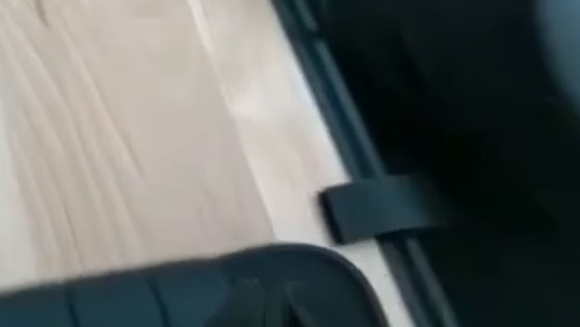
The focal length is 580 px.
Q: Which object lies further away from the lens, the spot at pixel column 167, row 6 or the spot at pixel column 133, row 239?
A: That's the spot at pixel column 167, row 6.
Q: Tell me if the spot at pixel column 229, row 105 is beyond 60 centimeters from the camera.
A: No.
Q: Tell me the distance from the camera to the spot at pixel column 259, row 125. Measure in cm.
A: Roughly 27.6 centimeters.
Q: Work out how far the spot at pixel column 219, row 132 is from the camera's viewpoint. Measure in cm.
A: About 26.5 centimeters.
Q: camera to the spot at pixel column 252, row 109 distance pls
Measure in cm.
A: Around 28.0 centimeters.
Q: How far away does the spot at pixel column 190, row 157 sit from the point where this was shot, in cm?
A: Looks like 25.2 centimeters.
